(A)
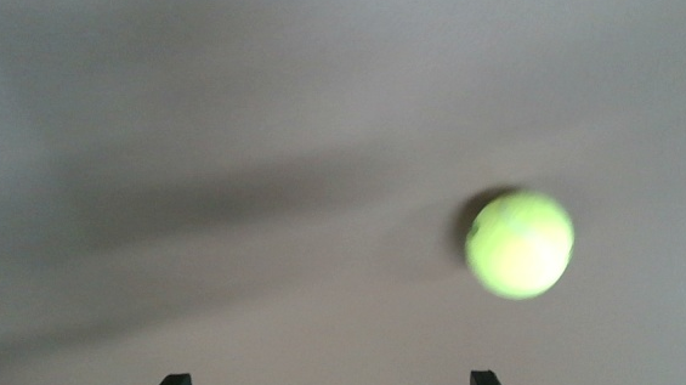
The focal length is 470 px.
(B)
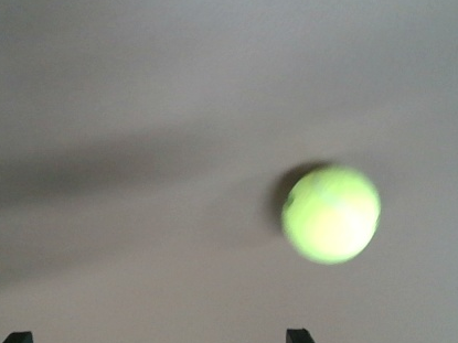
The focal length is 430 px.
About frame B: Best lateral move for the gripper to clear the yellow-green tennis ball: left.
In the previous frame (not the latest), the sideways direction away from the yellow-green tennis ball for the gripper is left.
